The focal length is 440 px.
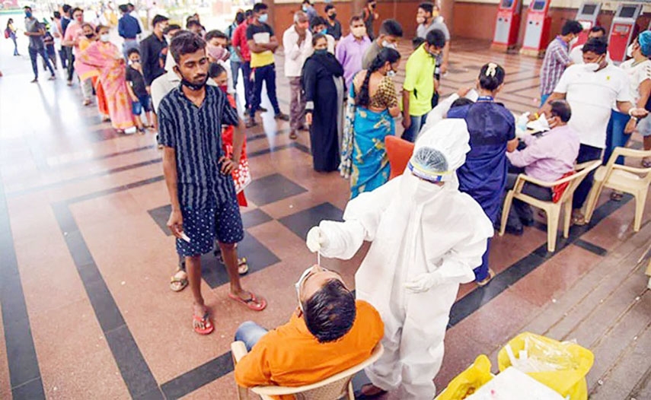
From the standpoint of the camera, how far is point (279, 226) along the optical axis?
3.53 metres

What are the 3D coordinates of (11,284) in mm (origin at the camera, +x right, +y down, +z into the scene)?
(-2051, 549, 2898)

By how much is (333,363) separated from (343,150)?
246cm

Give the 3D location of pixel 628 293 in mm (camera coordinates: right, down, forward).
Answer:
(1890, 582, 2771)

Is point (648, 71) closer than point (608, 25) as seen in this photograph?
Yes

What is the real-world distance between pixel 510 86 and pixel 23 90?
8.51 metres

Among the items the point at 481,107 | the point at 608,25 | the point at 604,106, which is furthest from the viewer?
the point at 608,25

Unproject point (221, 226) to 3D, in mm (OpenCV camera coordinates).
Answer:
(-558, 146, 2395)

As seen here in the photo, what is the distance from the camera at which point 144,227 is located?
3.50 meters

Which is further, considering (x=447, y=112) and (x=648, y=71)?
(x=648, y=71)

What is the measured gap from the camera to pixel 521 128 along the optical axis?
351cm

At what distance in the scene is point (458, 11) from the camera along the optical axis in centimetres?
1288

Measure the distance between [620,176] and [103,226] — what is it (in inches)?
162

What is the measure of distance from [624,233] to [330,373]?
3097 mm

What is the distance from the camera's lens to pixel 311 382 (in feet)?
4.46

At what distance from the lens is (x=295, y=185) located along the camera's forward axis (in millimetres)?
4172

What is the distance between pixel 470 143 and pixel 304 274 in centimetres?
147

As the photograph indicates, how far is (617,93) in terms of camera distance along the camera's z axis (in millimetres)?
3307

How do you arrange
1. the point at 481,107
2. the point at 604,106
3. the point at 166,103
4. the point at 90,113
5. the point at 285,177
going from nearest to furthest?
1. the point at 166,103
2. the point at 481,107
3. the point at 604,106
4. the point at 285,177
5. the point at 90,113

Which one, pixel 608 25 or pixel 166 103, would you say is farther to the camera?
pixel 608 25

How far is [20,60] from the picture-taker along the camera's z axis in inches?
430

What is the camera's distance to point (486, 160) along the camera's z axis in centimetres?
252

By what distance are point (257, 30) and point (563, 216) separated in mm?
3882
